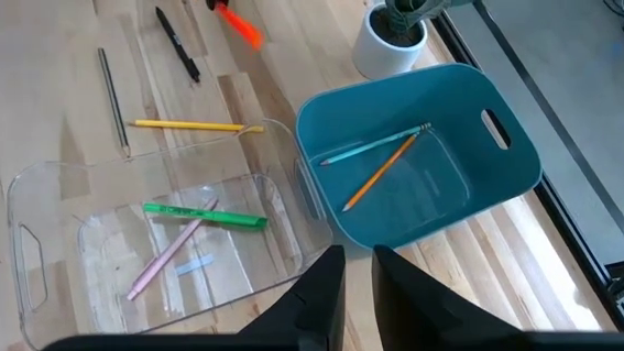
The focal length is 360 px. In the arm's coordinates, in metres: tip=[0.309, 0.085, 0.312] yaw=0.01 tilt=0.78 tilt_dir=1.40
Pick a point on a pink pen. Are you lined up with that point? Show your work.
Pink pen: at (166, 255)
Going straight down, the gripper lands at: (288, 328)
Gap right in the picture ≈ -0.142 m
Gap up in the picture ≈ 0.073 m
Picture right, in the arm's axes = (cos(yaw), sin(yaw)) = (cos(0.01), sin(0.01)) = (1.000, 0.010)
Picture up, in the arm's axes = (-sin(yaw), cos(yaw)) = (-0.010, 1.000)
Move = gap right * picture right + gap up * picture up = -0.142 * (1.000, 0.010) + 0.073 * (-0.010, 1.000) = (-0.143, 0.072) m
Goal = tip + move = (0.309, 0.085) + (-0.143, 0.072) = (0.166, 0.157) m
Length of the move = sqrt((-0.143)^2 + 0.072^2) = 0.160 m
Lined up (within 0.02 m)? 0.160 >= 0.02, so no
